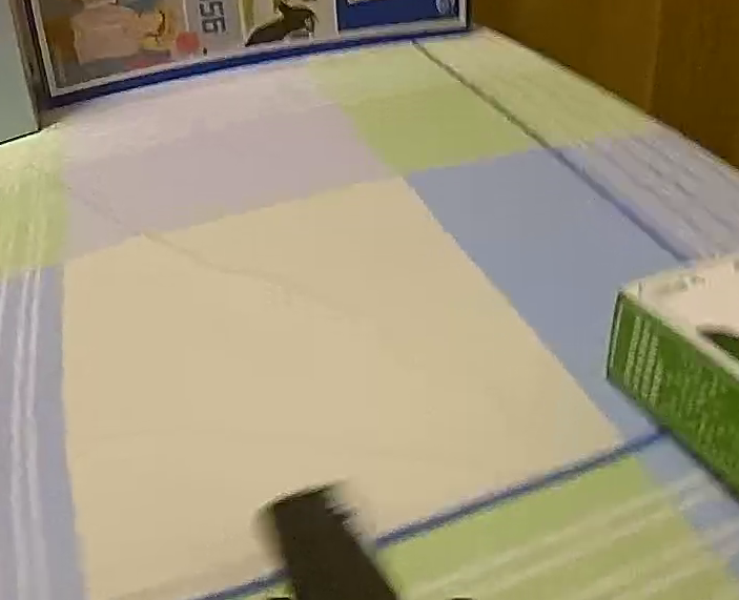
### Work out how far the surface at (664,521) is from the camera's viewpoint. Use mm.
183 mm.

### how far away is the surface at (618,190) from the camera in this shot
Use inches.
12.9 in.

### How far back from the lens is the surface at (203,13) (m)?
0.453 m.

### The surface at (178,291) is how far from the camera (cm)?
27.5 cm.

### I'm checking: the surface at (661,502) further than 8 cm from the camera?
Yes.

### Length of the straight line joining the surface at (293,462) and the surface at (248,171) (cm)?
18.1 cm.

